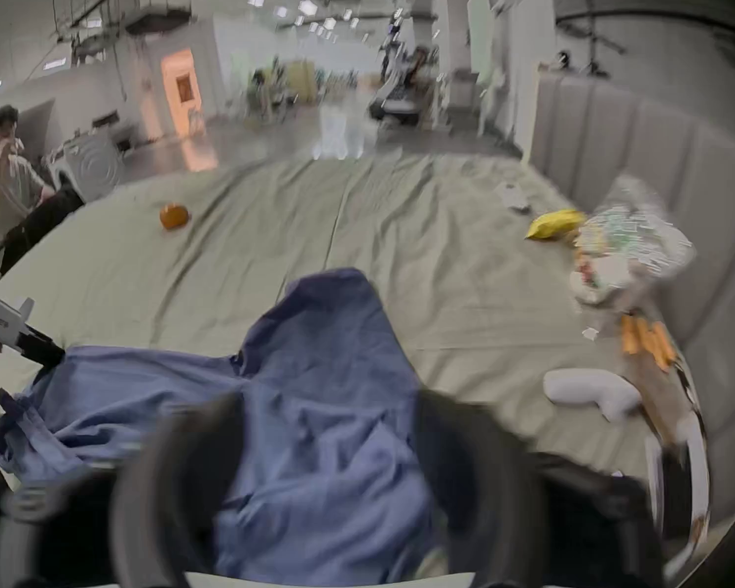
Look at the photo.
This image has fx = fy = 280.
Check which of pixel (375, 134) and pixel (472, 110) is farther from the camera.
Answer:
Pixel (472, 110).
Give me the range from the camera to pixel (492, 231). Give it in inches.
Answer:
17.5 inches.
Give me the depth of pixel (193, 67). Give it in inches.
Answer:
162.4 inches.
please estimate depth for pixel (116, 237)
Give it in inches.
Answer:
19.9 inches.
